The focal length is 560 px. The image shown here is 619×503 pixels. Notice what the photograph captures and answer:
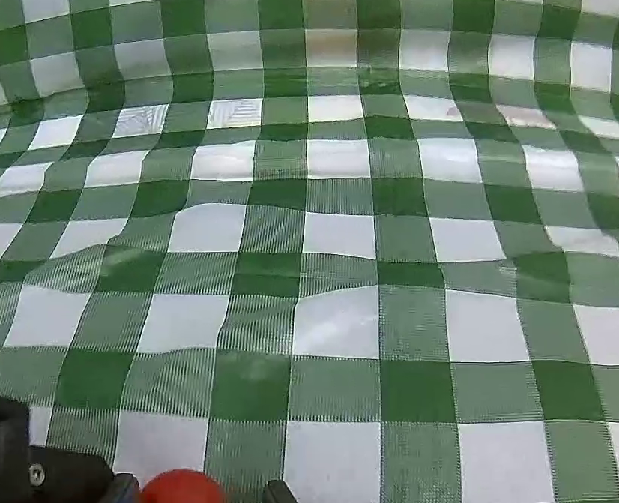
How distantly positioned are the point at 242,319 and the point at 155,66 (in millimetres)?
215

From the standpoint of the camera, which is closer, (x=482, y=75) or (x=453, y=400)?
(x=453, y=400)

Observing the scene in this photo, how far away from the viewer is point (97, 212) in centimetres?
27.7

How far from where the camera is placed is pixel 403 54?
357 millimetres

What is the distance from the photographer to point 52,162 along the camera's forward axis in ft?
1.044

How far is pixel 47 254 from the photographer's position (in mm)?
253

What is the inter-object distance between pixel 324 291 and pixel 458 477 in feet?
0.307

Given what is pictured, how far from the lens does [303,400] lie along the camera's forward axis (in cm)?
19.6

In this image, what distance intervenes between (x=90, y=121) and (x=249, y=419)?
0.833ft

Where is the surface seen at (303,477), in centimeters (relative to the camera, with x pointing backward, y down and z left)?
(-17.5, 7.4, 0.1)

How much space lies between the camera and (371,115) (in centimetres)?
33.3

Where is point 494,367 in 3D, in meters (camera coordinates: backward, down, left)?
(-0.205, 0.041, -0.072)

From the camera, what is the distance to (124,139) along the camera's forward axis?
332 mm

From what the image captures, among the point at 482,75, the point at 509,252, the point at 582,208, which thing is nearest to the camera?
the point at 509,252

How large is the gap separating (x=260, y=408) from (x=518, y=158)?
20.8 centimetres

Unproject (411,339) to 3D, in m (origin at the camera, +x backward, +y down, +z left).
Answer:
(-0.214, 0.033, -0.040)

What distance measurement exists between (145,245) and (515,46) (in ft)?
0.912

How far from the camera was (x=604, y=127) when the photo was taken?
1.118 feet

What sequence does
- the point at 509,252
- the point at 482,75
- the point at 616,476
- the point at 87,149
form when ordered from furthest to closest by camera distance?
the point at 482,75
the point at 87,149
the point at 509,252
the point at 616,476

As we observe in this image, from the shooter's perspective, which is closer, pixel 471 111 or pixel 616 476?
pixel 616 476

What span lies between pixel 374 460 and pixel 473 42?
0.941 feet

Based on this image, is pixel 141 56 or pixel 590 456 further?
pixel 141 56

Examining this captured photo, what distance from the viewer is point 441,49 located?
35.5cm
